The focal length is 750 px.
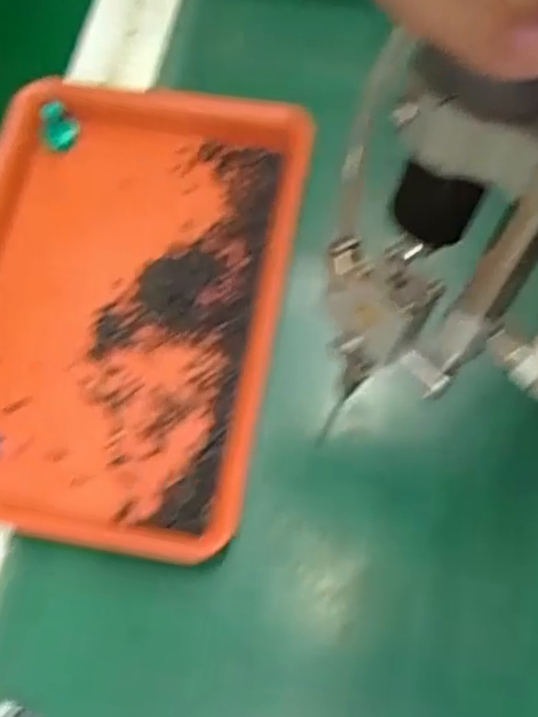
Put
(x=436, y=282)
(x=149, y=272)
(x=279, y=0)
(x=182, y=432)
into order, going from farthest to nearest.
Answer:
(x=279, y=0)
(x=149, y=272)
(x=182, y=432)
(x=436, y=282)

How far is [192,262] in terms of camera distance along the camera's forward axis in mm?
377

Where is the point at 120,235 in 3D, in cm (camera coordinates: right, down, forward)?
(-7.7, -6.3, 39.2)

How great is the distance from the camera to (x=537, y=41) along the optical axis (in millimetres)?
155

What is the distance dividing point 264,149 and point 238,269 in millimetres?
71

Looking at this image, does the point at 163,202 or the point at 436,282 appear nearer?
the point at 436,282

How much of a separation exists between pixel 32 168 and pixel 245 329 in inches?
5.78

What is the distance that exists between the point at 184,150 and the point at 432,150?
253 millimetres

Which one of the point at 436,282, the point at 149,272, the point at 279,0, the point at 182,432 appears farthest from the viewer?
the point at 279,0

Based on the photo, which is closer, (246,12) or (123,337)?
(123,337)

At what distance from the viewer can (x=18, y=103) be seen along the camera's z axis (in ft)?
1.314

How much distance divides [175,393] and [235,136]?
0.477ft

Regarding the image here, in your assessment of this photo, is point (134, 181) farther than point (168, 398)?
Yes

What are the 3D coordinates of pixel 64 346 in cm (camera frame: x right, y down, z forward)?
(-10.0, -0.6, 36.2)

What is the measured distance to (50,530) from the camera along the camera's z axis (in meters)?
0.305

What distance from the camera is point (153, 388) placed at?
34.8 centimetres

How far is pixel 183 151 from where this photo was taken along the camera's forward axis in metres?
0.408

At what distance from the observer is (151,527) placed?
317mm

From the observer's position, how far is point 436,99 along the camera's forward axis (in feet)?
0.573

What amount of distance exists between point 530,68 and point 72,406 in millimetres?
249

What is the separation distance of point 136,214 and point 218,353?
0.094 metres

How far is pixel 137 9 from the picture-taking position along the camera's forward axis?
479 mm

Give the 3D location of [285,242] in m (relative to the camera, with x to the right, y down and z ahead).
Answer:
(0.008, -0.056, 0.374)
